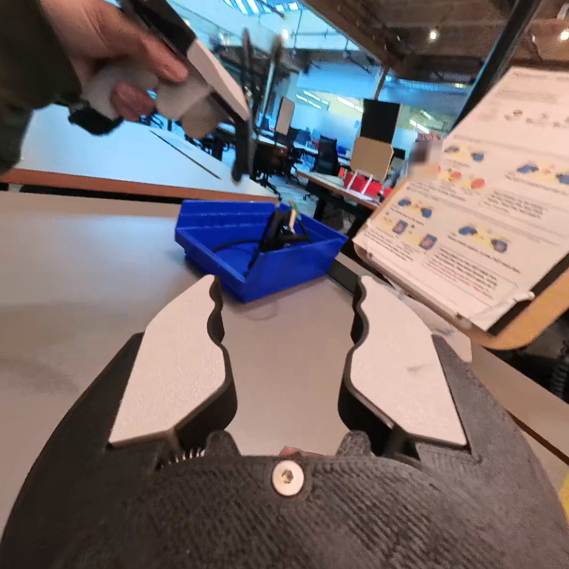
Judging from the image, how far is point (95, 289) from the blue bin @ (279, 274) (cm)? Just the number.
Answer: 27.7
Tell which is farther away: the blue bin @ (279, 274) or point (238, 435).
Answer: blue bin @ (279, 274)
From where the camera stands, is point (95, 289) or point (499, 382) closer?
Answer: point (95, 289)
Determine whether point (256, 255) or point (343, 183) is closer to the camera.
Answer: point (256, 255)
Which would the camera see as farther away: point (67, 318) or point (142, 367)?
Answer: point (67, 318)
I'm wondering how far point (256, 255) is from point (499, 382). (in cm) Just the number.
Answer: 48.2
